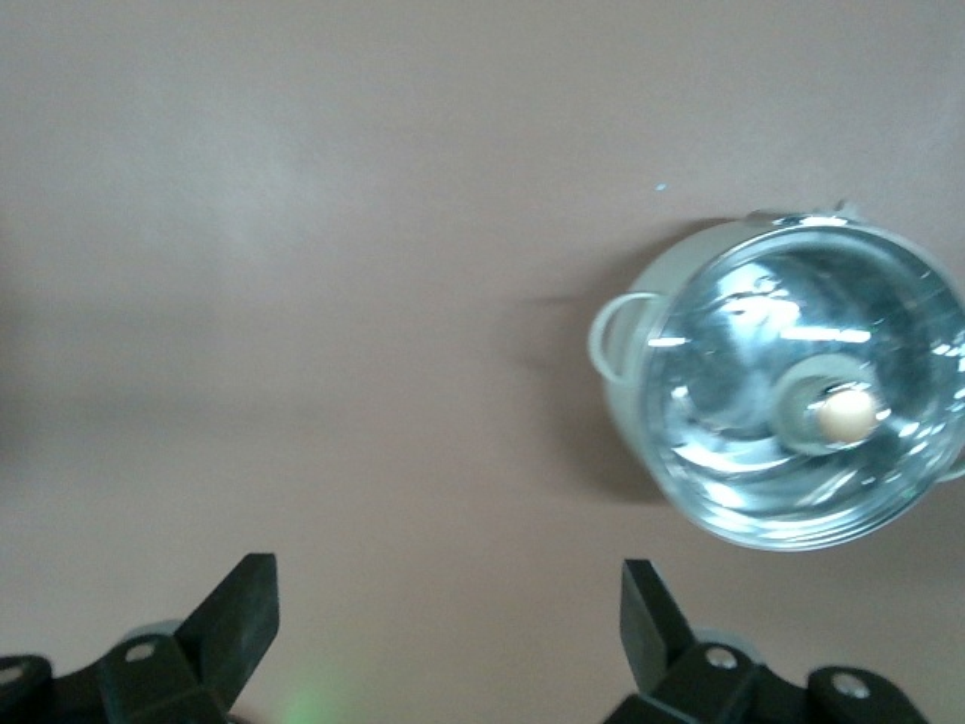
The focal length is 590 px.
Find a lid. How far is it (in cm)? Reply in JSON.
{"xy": [802, 400], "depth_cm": 36.7}
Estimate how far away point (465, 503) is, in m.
0.584
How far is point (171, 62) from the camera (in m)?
0.505
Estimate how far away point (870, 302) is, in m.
0.451
